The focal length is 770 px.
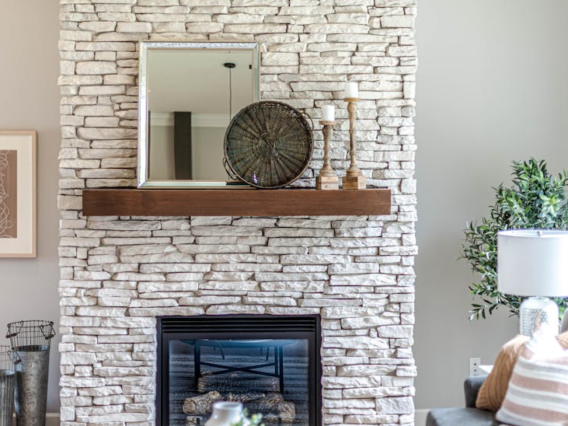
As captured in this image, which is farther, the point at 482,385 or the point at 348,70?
the point at 348,70

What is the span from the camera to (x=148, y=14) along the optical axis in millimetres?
3813

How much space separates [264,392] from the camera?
12.8 feet

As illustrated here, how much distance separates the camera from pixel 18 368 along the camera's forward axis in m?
4.02

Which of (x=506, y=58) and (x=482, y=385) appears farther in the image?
(x=506, y=58)

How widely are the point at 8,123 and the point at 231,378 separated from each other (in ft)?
6.06

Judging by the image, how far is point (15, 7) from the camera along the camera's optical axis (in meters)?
4.24

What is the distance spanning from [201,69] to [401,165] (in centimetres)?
109

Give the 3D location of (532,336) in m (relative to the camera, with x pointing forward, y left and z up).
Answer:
(3.11, -1.01, -0.50)

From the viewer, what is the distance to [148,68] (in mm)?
3788

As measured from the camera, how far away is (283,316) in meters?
3.85

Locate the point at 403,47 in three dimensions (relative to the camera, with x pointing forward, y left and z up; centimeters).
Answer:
(383, -59, 82)

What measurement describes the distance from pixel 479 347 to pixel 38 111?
277cm

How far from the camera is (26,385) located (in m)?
4.01

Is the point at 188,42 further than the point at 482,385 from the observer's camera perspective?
Yes

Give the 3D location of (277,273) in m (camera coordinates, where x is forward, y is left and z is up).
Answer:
(3.84, 0.03, -0.30)

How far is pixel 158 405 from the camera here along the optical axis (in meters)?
3.85

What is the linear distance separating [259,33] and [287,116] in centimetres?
45

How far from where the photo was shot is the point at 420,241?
14.1 feet

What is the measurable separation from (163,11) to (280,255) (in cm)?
133

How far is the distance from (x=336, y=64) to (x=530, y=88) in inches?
48.3
